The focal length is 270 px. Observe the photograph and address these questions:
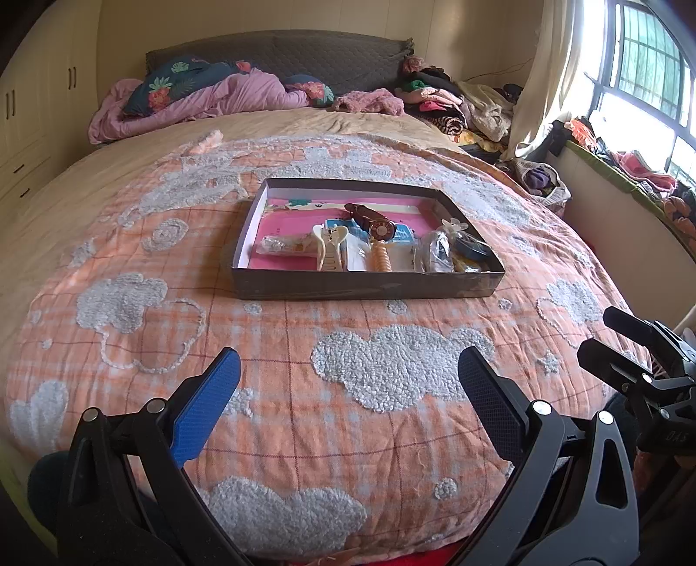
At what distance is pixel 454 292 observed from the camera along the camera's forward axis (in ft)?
0.943

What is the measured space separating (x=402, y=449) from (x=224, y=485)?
13.9 centimetres

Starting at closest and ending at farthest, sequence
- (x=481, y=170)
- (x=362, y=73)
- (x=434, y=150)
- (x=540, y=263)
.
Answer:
1. (x=540, y=263)
2. (x=481, y=170)
3. (x=434, y=150)
4. (x=362, y=73)

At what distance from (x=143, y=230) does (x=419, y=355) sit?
0.411 meters

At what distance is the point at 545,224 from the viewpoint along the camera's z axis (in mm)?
485

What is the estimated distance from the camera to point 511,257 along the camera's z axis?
36.0 centimetres

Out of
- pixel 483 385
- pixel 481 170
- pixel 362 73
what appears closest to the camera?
pixel 483 385

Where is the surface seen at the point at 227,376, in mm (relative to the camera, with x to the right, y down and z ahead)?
(-48, 40, 95)

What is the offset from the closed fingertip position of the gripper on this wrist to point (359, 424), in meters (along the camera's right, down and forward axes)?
(0.009, 0.080, 0.057)

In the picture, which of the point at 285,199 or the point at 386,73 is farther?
the point at 386,73

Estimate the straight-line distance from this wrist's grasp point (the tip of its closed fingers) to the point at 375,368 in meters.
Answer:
0.107

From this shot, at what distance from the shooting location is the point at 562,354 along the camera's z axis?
238 millimetres

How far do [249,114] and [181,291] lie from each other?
4.121 feet

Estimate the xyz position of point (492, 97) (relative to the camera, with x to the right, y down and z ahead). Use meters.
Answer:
(1.048, -1.301, 1.408)

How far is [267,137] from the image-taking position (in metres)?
0.730

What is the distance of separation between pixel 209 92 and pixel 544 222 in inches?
62.37

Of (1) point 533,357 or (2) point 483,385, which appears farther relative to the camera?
(1) point 533,357

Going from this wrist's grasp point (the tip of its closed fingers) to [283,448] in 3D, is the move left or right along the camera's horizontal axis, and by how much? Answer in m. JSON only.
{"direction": "left", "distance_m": 0.047}

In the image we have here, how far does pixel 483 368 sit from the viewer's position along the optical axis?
3.48 inches

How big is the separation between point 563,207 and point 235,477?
1.787m

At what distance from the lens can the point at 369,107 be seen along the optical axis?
1.319 m

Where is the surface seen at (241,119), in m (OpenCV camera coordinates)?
(-0.494, -0.733, 1.022)

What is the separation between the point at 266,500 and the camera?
0.451 feet

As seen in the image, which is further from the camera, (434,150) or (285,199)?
(434,150)

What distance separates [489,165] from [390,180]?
0.416 meters

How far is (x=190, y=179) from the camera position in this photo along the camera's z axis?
0.471 meters

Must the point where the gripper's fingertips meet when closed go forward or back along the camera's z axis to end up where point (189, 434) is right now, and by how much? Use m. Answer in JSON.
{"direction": "back", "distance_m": 0.070}
